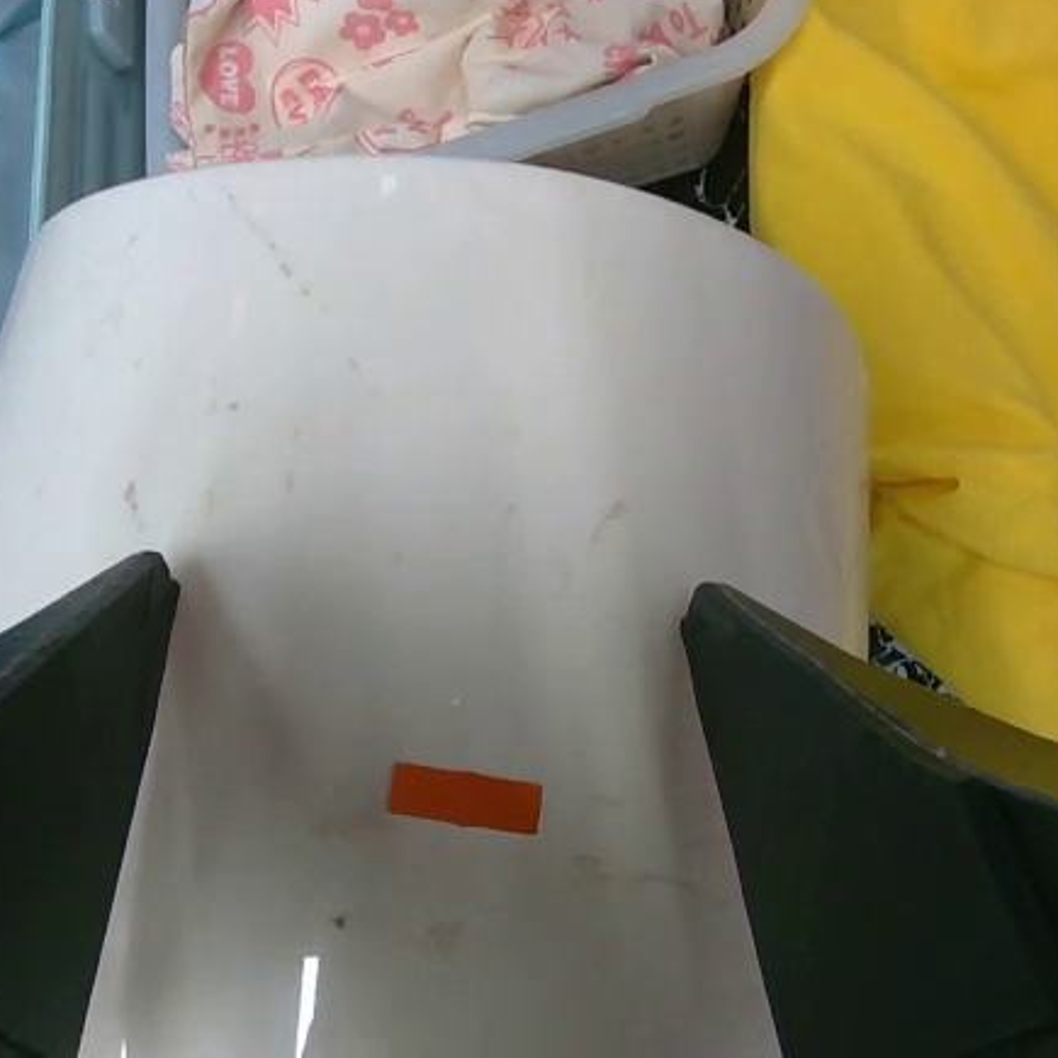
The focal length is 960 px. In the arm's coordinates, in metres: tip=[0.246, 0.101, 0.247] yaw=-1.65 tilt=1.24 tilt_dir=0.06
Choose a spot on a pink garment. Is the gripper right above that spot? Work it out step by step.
Pink garment: pixel (541, 1)
Spot straight below the gripper: (428, 608)
Gap right in the image ≈ -0.009 m, after correcting for the viewing angle (in raw pixels, the point is right of the landing spot)
Gap up in the image ≈ 0.252 m
Image right, in the arm's axes = (cos(yaw), sin(yaw)) = (cos(-1.65), sin(-1.65)) = (-0.079, -0.997)
Image up, in the arm's axes = (-sin(yaw), cos(yaw)) = (0.997, -0.079)
Move = gap right × image right + gap up × image up = -0.009 × (-0.079, -0.997) + 0.252 × (0.997, -0.079) = (0.252, -0.011) m
Goal = tip + move = (0.246, 0.101) + (0.252, -0.011) = (0.498, 0.090) m
Length of the move = √(0.252² + (-0.011)²) = 0.252 m
Lined up (within 0.02 m)? 0.252 ≥ 0.02, so no
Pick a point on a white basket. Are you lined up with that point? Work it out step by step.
White basket: pixel (611, 122)
Spot straight below the gripper: (428, 608)
Gap right in the image ≈ 0.012 m
Gap up in the image ≈ 0.196 m
Image right, in the arm's axes = (cos(yaw), sin(yaw)) = (cos(-1.65), sin(-1.65)) = (-0.079, -0.997)
Image up, in the arm's axes = (-sin(yaw), cos(yaw)) = (0.997, -0.079)
Move = gap right × image right + gap up × image up = 0.012 × (-0.079, -0.997) + 0.196 × (0.997, -0.079) = (0.194, -0.027) m
Goal = tip + move = (0.246, 0.101) + (0.194, -0.027) = (0.440, 0.074) m
Length of the move = √(0.194² + (-0.027)²) = 0.196 m
Lined up (within 0.02 m)? 0.196 ≥ 0.02, so no
